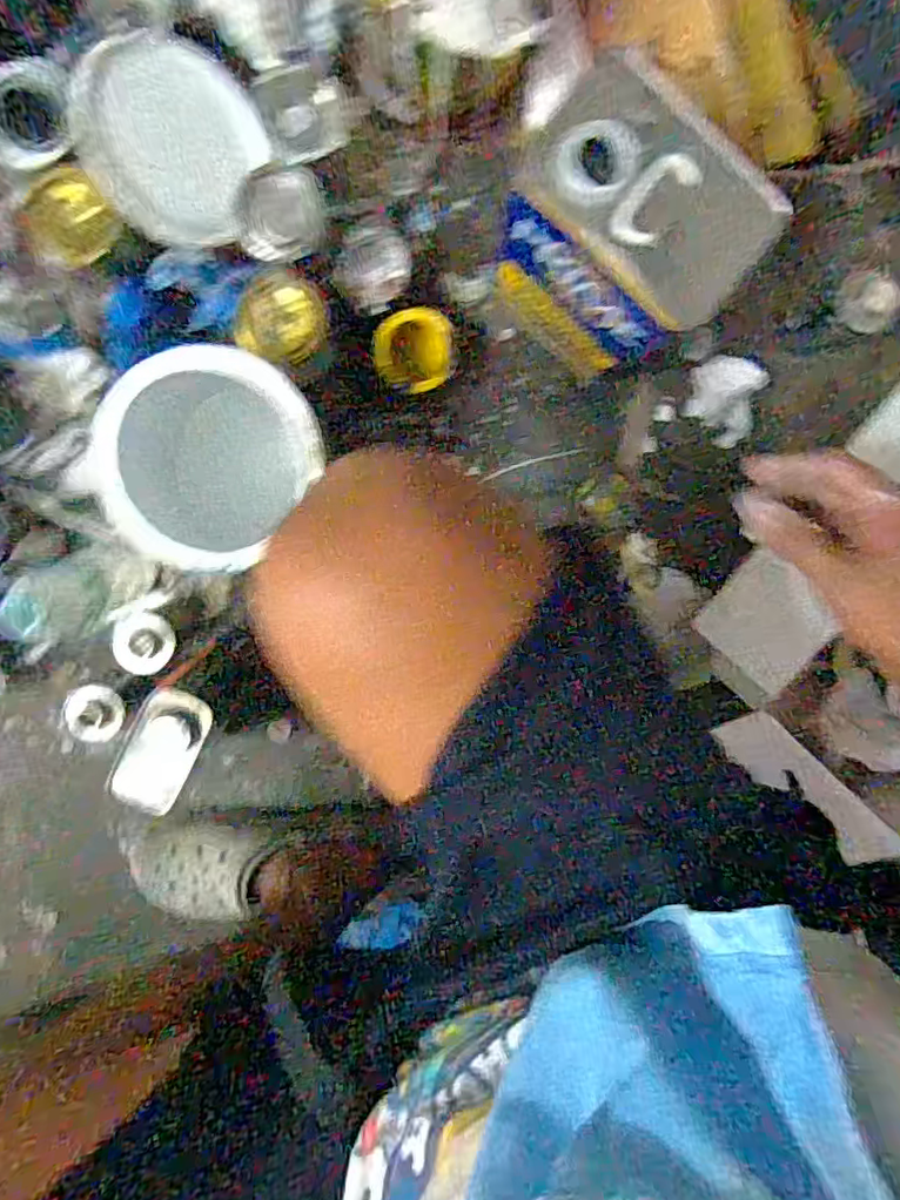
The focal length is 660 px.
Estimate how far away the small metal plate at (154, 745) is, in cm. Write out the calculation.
Edge pixels: (187, 692), (129, 807)
Physical span ≈ 10.8 cm
Span in the image = √((187 − 129)² + (807 − 692)²) = 129 px
Depth = focal length × physical span ÷ span in the image = 660 × 10.8 ÷ 129 = 55.3 cm
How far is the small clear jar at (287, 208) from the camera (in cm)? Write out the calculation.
Edge pixels: (278, 164), (278, 263)
Physical span ≈ 8.2 cm
Span in the image = 263 − 164 = 99 px
Depth = focal length × physical span ÷ span in the image = 660 × 8.2 ÷ 99 = 54.7 cm
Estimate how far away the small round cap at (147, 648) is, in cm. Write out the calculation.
Edge pixels: (110, 644), (177, 644)
Physical span ≈ 6.2 cm
Span in the image = 177 − 110 = 67 px
Depth = focal length × physical span ÷ span in the image = 660 × 6.2 ÷ 67 = 61.1 cm
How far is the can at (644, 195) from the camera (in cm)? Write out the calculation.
Edge pixels: (710, 120), (525, 331)
Physical span ≈ 23.6 cm
Span in the image = √((710 − 525)² + (331 − 120)²) = 281 px
Depth = focal length × physical span ÷ span in the image = 660 × 23.6 ÷ 281 = 55.4 cm
